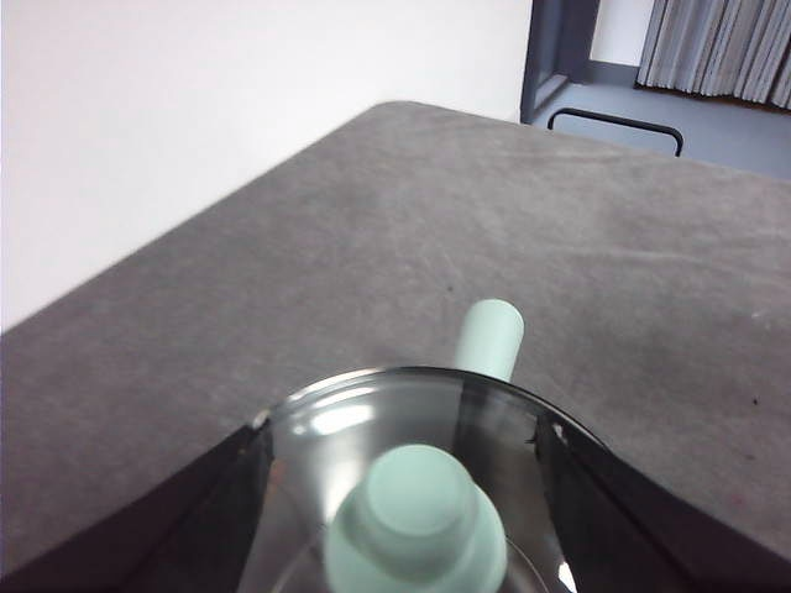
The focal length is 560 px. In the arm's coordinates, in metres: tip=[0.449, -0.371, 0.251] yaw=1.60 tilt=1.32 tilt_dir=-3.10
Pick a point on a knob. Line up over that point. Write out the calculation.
Knob: at (417, 515)
Where the gripper would land: (417, 513)
Error right in the picture: about 0.000 m
Error up in the picture: about 0.000 m
Picture right, in the arm's axes = (cos(yaw), sin(yaw)) = (cos(1.60), sin(1.60)) = (-0.029, 1.000)
Picture up, in the arm's axes = (-sin(yaw), cos(yaw)) = (-1.000, -0.029)
Move = error right * picture right + error up * picture up = 0.000 * (-0.029, 1.000) + 0.000 * (-1.000, -0.029) = (0.000, 0.000) m
Goal = tip + move = (0.449, -0.371) + (0.000, 0.000) = (0.449, -0.371) m
Length of the move = sqrt(0.000^2 + 0.000^2) = 0.000 m
Lined up before moving (within 0.02 m)? 0.000 < 0.02, so yes
